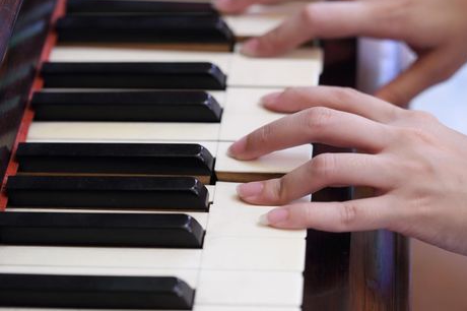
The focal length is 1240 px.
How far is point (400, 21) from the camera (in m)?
0.649
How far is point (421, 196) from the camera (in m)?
0.547
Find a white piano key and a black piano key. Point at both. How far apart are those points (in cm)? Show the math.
White piano key: at (123, 131), depth ≈ 60.1 cm
Black piano key: at (108, 191), depth ≈ 56.1 cm
Gap across the image ≈ 2.7 cm
Depth gap = 60.1 − 56.1 = 4.0 cm
Distance = √(gap across the image² + depth gap²) = √(2.7² + 4.0²) = 4.8 cm
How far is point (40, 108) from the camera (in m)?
0.611
